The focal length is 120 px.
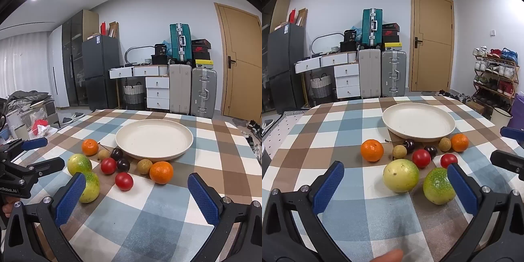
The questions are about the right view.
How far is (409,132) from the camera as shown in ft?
1.139

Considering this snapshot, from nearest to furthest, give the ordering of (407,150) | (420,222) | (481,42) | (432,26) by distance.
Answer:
(420,222) → (407,150) → (481,42) → (432,26)

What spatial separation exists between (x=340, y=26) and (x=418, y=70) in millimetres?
2008

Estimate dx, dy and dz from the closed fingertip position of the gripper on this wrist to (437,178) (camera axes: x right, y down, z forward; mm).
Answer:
(61, 38, 29)

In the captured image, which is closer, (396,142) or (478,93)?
(396,142)

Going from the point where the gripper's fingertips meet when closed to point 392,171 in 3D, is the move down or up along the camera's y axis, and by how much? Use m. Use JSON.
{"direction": "down", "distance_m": 0.029}

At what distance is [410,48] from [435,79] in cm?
105.2

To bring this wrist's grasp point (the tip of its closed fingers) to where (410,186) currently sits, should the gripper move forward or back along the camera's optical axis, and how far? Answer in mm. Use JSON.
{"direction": "forward", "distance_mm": 42}

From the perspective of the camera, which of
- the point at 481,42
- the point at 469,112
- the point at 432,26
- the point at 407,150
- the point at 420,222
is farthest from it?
the point at 432,26

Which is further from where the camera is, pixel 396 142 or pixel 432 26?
pixel 432 26

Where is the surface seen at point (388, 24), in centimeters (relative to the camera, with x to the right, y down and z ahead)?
(-8.8, -172.6, 146.2)

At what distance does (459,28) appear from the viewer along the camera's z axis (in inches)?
78.08

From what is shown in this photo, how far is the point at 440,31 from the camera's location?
2.067m

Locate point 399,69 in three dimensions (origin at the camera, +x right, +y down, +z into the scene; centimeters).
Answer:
(10.7, -97.1, 178.9)

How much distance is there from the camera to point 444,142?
272mm

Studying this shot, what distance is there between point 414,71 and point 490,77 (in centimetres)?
171.1

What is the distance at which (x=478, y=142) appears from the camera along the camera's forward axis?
1.022ft

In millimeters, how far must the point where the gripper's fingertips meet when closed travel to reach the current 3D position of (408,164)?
60

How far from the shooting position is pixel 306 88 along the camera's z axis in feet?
6.075

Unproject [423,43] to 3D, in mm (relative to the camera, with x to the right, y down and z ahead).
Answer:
(688, -1972, 2230)

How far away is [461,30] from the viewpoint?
192.9 cm

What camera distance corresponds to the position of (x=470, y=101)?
1.875 meters

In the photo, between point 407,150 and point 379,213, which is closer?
point 379,213

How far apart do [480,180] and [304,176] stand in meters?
0.370

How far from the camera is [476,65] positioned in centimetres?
164.8

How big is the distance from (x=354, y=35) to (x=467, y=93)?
2680mm

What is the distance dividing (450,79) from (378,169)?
3433 millimetres
